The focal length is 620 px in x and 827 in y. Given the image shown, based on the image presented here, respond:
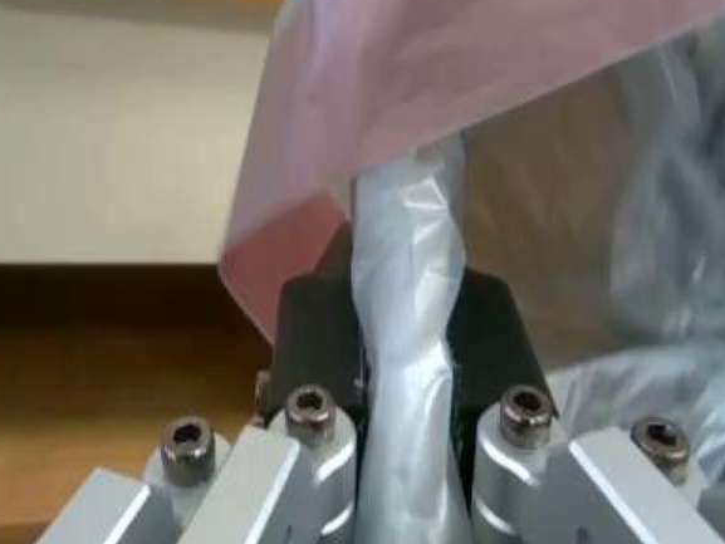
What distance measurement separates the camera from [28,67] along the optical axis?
1.098 feet

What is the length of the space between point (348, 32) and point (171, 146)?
0.307 metres

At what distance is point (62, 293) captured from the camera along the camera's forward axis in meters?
0.680

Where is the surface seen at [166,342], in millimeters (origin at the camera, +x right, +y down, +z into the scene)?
(-218, 58, 670)

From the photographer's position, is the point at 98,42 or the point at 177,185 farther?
the point at 177,185

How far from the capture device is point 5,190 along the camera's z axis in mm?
364

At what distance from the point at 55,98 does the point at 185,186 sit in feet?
0.287

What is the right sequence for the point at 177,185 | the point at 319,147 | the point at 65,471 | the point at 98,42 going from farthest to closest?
the point at 65,471 > the point at 177,185 > the point at 98,42 > the point at 319,147

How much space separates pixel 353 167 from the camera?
10.5 cm

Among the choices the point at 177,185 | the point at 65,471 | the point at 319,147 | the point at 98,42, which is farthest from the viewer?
the point at 65,471

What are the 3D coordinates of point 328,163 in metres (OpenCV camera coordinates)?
(-0.006, -0.014, 0.105)

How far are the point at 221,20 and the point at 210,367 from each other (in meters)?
0.373

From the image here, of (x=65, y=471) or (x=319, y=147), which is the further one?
(x=65, y=471)

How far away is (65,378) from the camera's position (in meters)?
0.606

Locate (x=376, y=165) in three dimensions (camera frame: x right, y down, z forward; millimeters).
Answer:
(2, -14, 107)

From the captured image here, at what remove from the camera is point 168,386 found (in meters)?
0.631

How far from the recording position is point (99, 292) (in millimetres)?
697

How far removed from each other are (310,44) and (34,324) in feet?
2.105

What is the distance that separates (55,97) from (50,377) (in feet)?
1.075

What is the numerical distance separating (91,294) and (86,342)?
0.208ft

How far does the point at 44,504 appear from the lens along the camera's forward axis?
514 mm

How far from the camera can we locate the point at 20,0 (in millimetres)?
316

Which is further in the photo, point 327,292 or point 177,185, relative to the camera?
point 177,185
